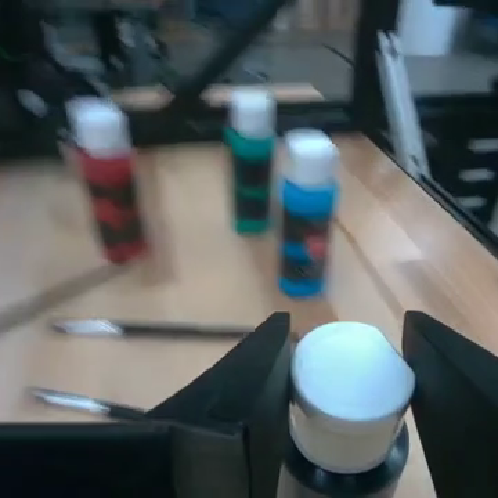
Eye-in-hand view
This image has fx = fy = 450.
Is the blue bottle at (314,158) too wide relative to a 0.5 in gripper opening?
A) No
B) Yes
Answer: B) Yes
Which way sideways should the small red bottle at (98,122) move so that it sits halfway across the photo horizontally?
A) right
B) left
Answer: A) right
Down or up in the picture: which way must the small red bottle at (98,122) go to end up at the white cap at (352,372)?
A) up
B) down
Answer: B) down
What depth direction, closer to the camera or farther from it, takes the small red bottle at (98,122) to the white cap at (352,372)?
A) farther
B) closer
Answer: B) closer
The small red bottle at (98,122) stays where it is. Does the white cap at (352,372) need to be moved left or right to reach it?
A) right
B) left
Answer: B) left
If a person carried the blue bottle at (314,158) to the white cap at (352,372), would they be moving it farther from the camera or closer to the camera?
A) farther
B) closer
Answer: B) closer
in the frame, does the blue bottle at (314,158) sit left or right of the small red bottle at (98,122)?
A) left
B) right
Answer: B) right
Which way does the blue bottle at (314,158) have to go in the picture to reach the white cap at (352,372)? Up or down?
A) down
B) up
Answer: A) down
